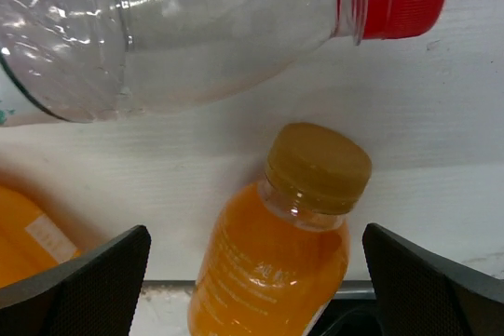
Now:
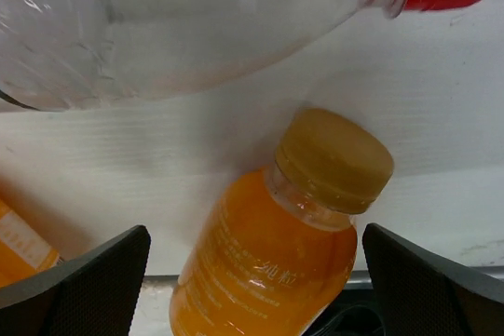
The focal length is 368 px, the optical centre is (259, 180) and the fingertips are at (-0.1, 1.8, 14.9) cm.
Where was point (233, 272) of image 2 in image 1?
[234, 274]
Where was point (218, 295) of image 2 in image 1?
[223, 296]
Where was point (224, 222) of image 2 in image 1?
[224, 229]
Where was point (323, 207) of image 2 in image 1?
[310, 210]
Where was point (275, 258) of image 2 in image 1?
[268, 258]
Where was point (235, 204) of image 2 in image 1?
[233, 212]
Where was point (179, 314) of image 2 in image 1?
[194, 316]
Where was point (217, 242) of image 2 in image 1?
[219, 247]
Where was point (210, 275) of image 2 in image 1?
[215, 278]
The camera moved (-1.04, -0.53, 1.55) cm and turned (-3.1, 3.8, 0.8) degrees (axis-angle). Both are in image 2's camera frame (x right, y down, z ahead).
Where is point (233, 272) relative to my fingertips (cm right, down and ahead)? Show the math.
Match in image 1: (234, 274)
Lens distortion: small
Without the rotation = (234, 274) rotated by (3.1, -3.8, -0.8) degrees = (211, 254)
Shift in x = 211 - 233 = -22 px
Pixels from centre = 211 - 259 = -48 px
Depth = (focal length * move right - pixels from centre * move ahead) / shift = (368 * (-1.04) - (-48) * 1.55) / (-22) = (-382.72 - (-74.4)) / (-22) = -308.32 / (-22) = 14.0 cm
Right of the camera = (x - centre x) * depth / focal length = (233 - 259) * 14.0 / 368 = -1.0 cm
Down from the camera = (y - centre y) * depth / focal length = (272 - 180) * 14.0 / 368 = 3.5 cm
Offset = (right, down, depth) - fingertips = (-1.0, 3.5, 14.0) - (-0.1, 1.8, 14.9) = (-0.9, 1.7, -0.9) cm
Between the fingers? yes
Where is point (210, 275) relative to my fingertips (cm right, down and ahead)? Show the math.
Match in image 1: (215, 278)
Lens distortion: small
Without the rotation = (215, 278) rotated by (3.1, -3.8, -0.8) degrees = (192, 259)
Shift in x = 192 - 210 = -18 px
Pixels from centre = 192 - 259 = -67 px
Depth = (focal length * move right - pixels from centre * move ahead) / shift = (368 * (-1.04) - (-67) * 1.55) / (-18) = (-382.72 - (-103.85)) / (-18) = -278.87 / (-18) = 15.5 cm
Right of the camera = (x - centre x) * depth / focal length = (210 - 259) * 15.5 / 368 = -2.1 cm
Down from the camera = (y - centre y) * depth / focal length = (275 - 180) * 15.5 / 368 = 4.0 cm
Offset = (right, down, depth) - fingertips = (-2.1, 4.0, 15.5) - (-0.1, 1.8, 14.9) = (-2.0, 2.2, 0.6) cm
Between the fingers? no
